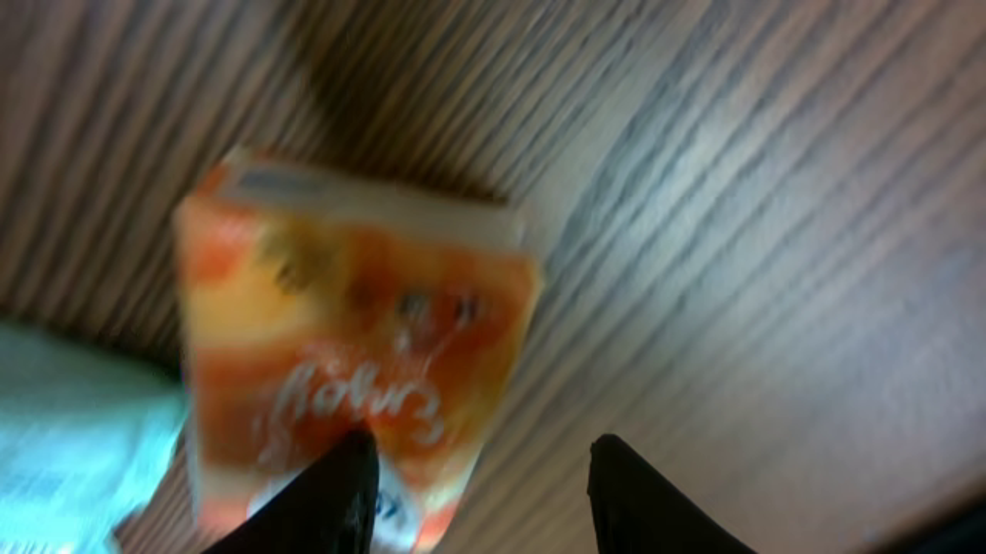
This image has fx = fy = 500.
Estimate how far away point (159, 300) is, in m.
0.097
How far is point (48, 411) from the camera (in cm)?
9.0
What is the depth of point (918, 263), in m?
0.116
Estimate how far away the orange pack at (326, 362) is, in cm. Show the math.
True span ≈ 5.1 cm
Edges: (182, 332), (501, 400)
Span in pixels = sqrt((501 - 182)^2 + (400 - 332)^2) = 326 px
Distance from the camera = focal length * true span / span in pixels = 500 * 5.1 / 326 = 7.8 cm
